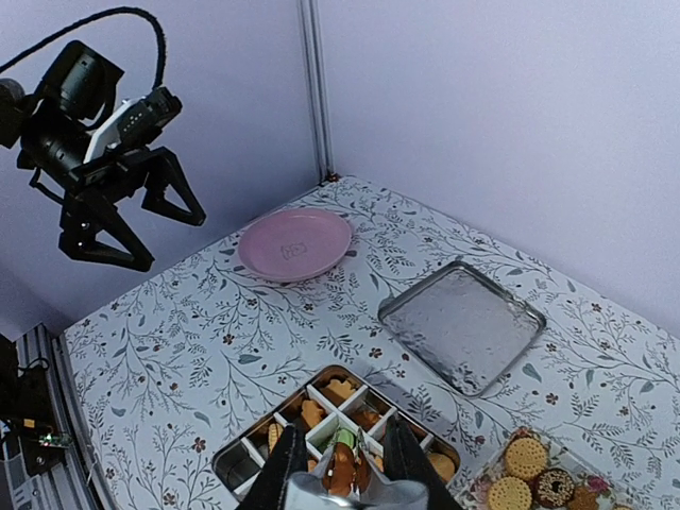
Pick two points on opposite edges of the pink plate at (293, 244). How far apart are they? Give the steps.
Real span ≈ 19.7 cm
Opposite edges: (241, 258), (351, 230)
Apparent span = √((351 - 241)² + (258 - 230)²) = 114 px
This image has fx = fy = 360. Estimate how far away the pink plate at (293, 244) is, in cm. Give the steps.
Distance = focal length · real span / apparent span = 360 · 19.7 / 114 = 62.2 cm
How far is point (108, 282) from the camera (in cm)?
60.7
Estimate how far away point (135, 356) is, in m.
0.465
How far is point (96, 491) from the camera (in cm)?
30.6
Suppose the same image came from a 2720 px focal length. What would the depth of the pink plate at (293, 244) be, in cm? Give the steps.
Distance = focal length · real span / apparent span = 2720 · 19.7 / 114 = 470.0 cm
